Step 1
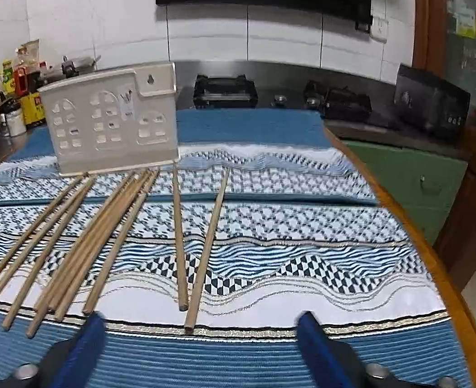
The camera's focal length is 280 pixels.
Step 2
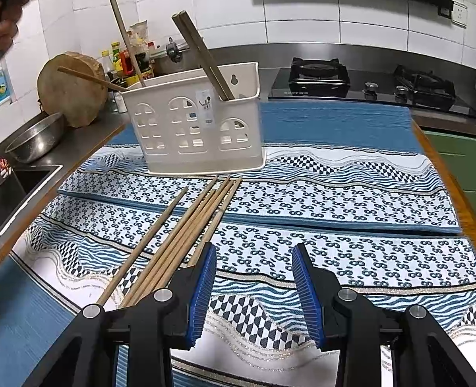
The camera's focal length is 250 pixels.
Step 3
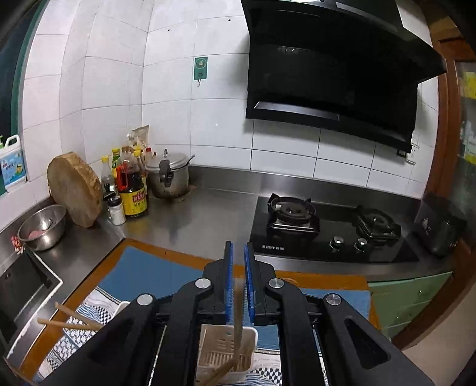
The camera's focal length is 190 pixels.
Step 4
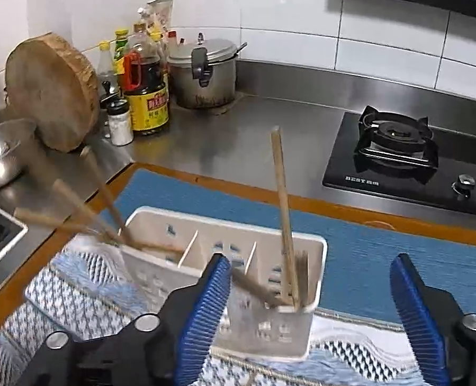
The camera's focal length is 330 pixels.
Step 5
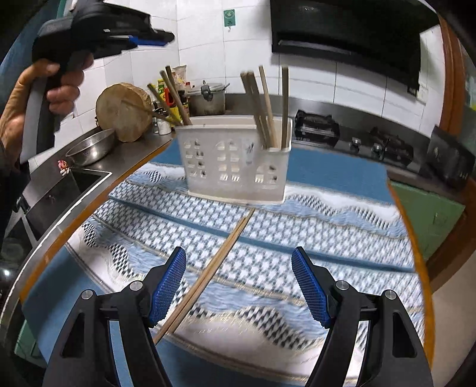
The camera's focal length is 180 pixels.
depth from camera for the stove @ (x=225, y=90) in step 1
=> 35.5 inches
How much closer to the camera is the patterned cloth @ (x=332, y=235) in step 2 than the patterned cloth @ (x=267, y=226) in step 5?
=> 1.8 inches
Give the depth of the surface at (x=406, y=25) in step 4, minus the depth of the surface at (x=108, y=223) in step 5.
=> 18.3 inches
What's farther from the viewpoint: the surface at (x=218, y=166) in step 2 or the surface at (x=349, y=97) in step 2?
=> the surface at (x=349, y=97) in step 2
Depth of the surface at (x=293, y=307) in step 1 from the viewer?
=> 8.0 inches
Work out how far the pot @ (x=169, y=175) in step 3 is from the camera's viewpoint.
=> 28.3 inches
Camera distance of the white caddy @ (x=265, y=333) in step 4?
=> 11.9 inches
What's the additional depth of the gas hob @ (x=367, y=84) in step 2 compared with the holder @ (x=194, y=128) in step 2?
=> 11.7 inches
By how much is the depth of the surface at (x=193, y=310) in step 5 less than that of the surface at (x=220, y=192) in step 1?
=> 5.5 inches
